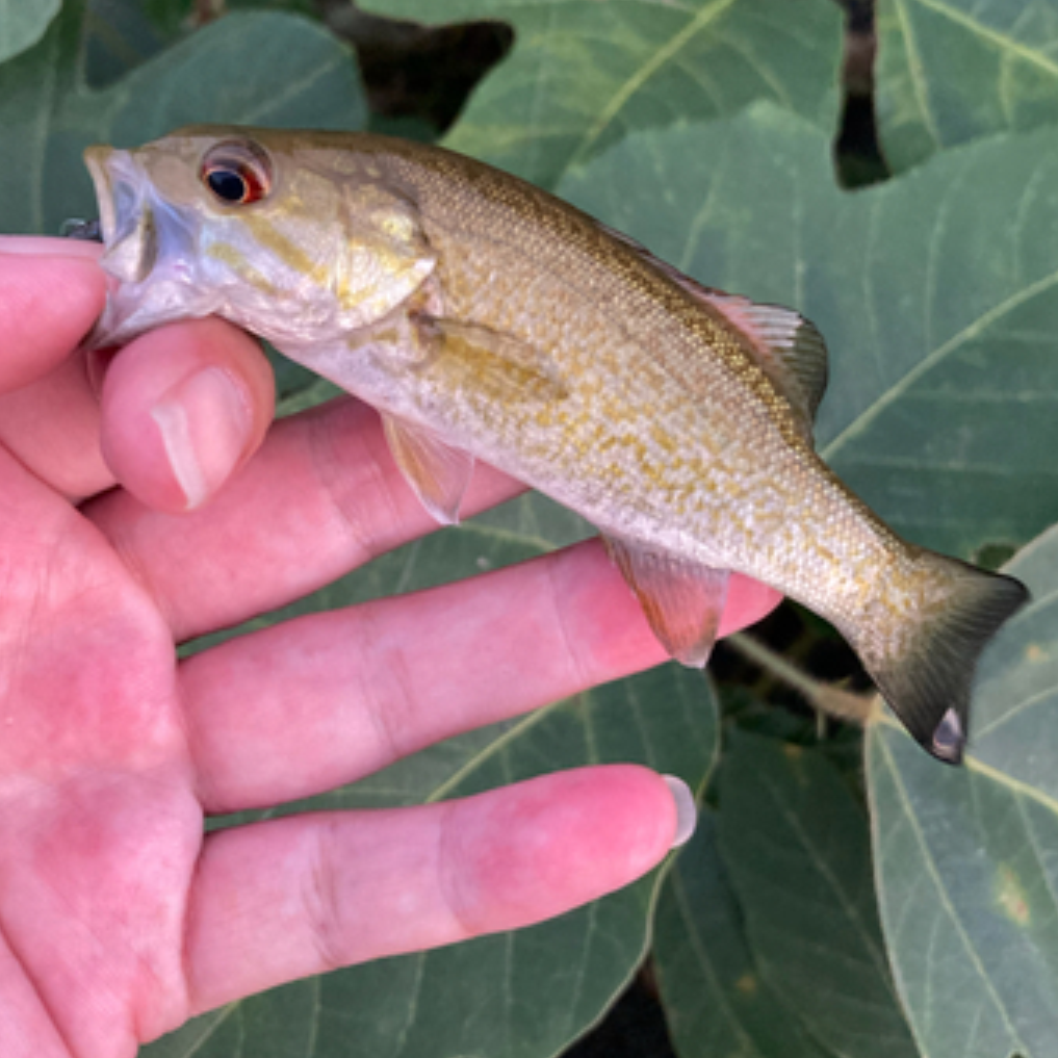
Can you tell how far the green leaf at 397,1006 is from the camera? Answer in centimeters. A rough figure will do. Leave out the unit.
24
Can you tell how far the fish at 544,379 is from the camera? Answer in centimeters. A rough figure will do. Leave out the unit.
22
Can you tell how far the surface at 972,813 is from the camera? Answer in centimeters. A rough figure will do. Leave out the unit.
25
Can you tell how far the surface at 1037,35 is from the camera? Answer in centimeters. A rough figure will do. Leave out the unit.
27
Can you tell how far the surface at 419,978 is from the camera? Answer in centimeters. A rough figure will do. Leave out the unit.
25
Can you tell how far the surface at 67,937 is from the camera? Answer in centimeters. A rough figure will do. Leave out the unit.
21
